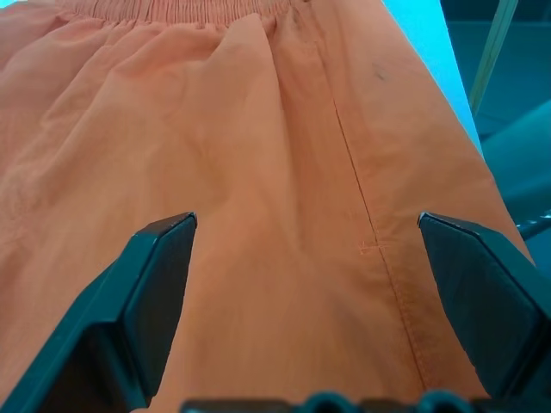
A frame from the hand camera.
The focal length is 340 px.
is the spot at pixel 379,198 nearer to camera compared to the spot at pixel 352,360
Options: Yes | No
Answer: No
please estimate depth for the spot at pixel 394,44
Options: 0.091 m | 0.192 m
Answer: 0.192 m
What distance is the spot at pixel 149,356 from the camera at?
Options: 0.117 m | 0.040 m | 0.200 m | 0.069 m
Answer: 0.069 m
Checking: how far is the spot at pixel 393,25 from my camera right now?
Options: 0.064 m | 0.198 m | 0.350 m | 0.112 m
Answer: 0.198 m
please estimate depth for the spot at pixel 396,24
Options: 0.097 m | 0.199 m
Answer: 0.199 m
